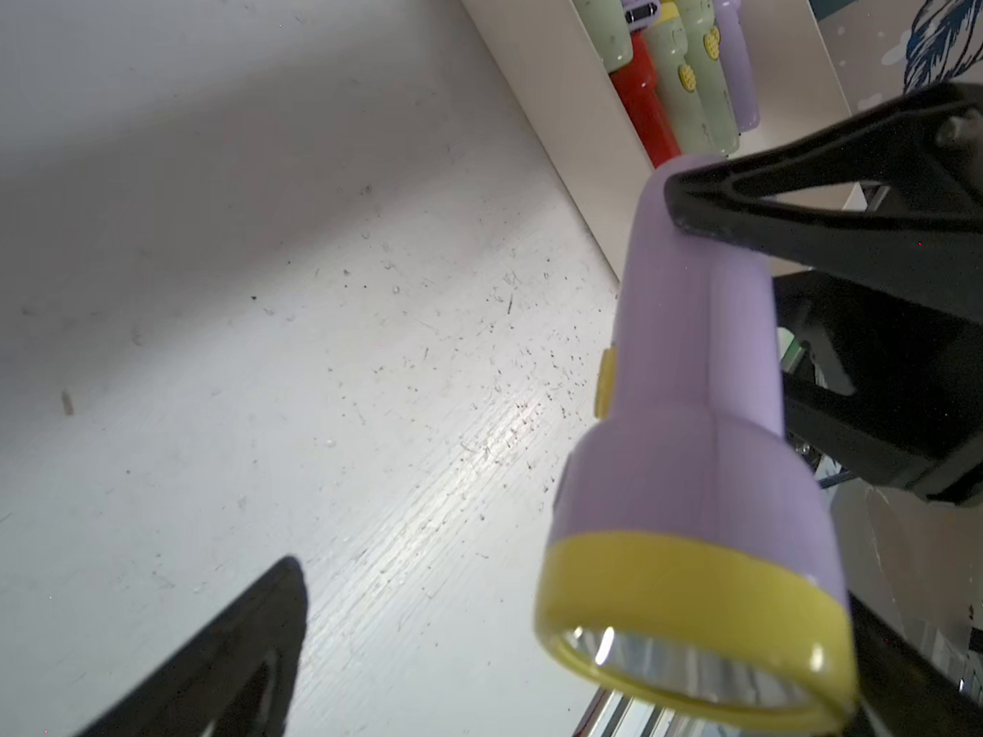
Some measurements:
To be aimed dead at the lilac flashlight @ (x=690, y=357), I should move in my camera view up.
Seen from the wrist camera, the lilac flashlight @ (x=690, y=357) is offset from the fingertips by 3cm right.
